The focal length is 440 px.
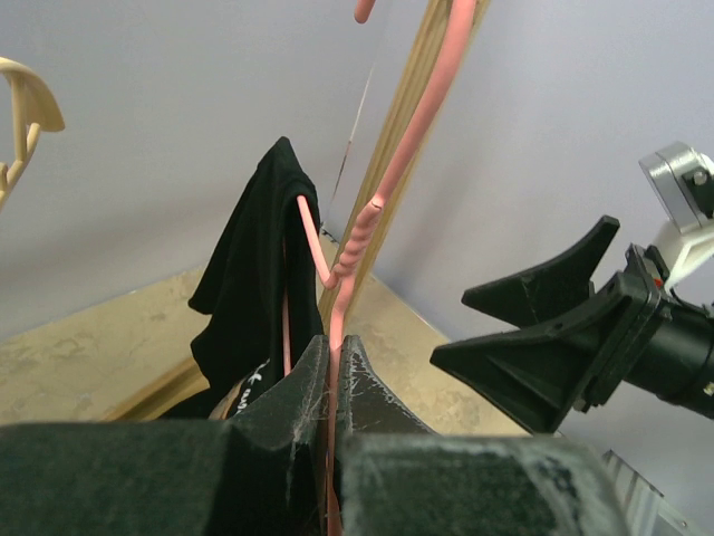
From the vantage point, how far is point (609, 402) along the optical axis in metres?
0.730

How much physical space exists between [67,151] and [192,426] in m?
0.603

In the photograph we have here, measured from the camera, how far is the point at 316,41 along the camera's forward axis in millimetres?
684

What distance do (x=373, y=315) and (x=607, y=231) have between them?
0.578m

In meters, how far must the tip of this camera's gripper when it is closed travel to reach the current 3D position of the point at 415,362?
0.662

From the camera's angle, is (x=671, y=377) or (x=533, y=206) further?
(x=533, y=206)

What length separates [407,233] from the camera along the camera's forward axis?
0.894 metres

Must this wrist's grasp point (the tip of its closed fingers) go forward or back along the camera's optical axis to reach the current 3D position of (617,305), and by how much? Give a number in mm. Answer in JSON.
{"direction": "forward", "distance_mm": 54}

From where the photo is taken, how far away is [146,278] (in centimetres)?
72.4

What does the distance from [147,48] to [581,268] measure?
0.524 m

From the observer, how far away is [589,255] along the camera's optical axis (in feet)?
0.982

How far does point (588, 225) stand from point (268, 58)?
54.4 cm

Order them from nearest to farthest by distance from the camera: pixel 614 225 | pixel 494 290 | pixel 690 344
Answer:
pixel 690 344
pixel 614 225
pixel 494 290

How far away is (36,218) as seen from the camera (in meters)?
0.530

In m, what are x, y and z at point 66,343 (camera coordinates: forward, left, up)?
(0.613, 0.424, -0.102)

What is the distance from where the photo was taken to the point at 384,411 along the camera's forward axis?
0.271 feet

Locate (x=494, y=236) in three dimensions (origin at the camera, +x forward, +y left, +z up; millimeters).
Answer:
(769, -234, 63)

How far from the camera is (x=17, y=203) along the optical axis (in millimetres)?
504

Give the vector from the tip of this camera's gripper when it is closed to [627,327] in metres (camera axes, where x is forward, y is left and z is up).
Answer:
(0.054, -0.133, -0.001)

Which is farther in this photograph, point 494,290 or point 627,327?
point 494,290

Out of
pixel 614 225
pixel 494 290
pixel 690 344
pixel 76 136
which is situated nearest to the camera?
pixel 690 344

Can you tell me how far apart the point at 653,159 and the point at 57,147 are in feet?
1.915

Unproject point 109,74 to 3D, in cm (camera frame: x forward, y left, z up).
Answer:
(49.3, 29.1, 22.7)

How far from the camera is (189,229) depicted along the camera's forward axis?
0.729 m

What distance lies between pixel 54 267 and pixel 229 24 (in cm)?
40.3

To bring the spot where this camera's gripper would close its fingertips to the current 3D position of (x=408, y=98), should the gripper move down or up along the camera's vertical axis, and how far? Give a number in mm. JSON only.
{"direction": "up", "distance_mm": 190}

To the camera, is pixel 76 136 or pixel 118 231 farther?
pixel 118 231
